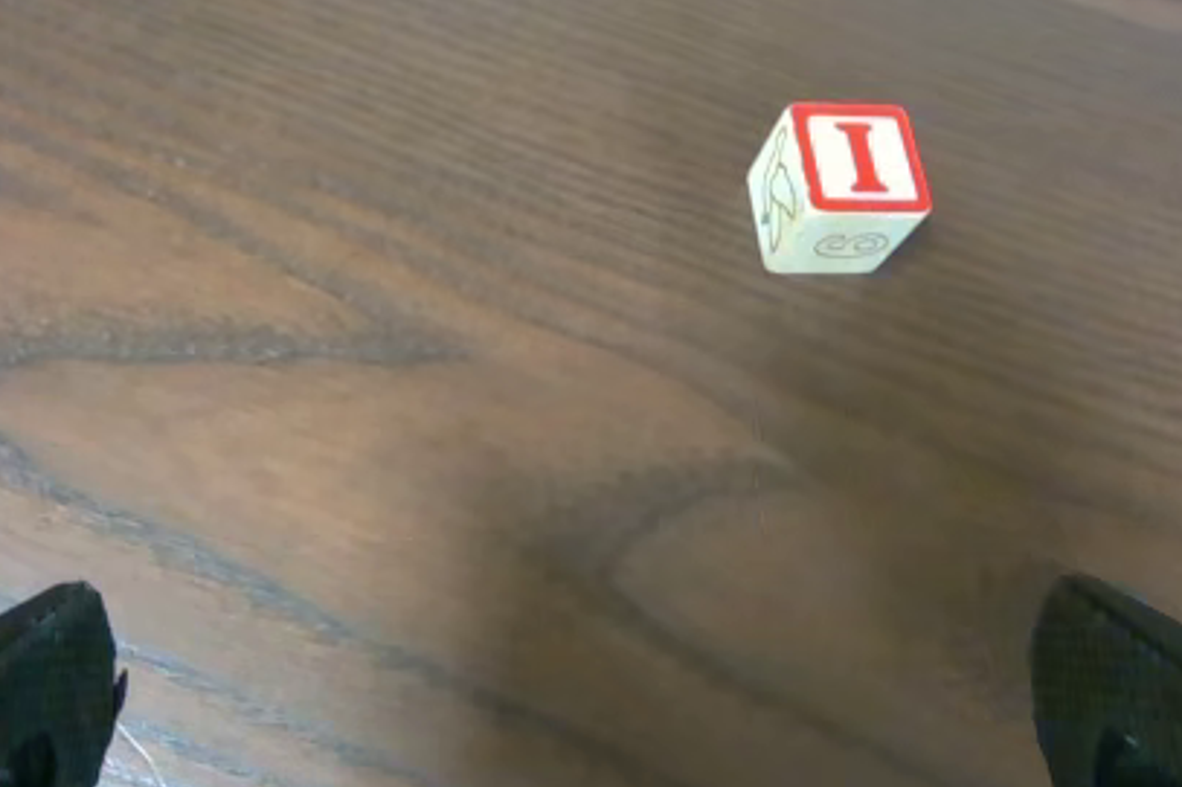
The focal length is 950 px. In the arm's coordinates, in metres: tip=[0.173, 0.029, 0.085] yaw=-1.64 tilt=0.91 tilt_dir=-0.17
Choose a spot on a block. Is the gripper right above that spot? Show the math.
Block: pixel (840, 196)
Spot straight below the gripper: (490, 719)
Gap right in the picture ≈ 0.071 m
Gap up in the picture ≈ 0.106 m
Picture right, in the arm's axes = (cos(yaw), sin(yaw)) = (cos(-1.64), sin(-1.64)) = (-0.069, -0.998)
Picture up, in the arm's axes = (-sin(yaw), cos(yaw)) = (0.998, -0.069)
Move = gap right * picture right + gap up * picture up = 0.071 * (-0.069, -0.998) + 0.106 * (0.998, -0.069) = (0.101, -0.078) m
New position = tip + move = (0.173, 0.029) + (0.101, -0.078) = (0.274, -0.049) m
Length of the move = sqrt(0.101^2 + (-0.078)^2) = 0.128 m
Lined up (within 0.02 m)? 0.128 >= 0.02, so no
